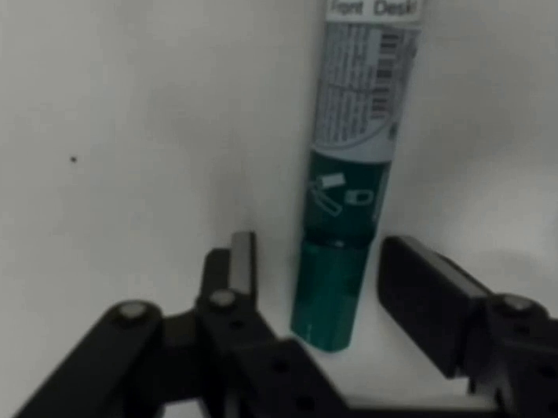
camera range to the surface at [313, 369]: 9.8 centimetres
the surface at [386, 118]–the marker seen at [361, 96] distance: 0.9 centimetres
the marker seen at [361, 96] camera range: 14.1 centimetres
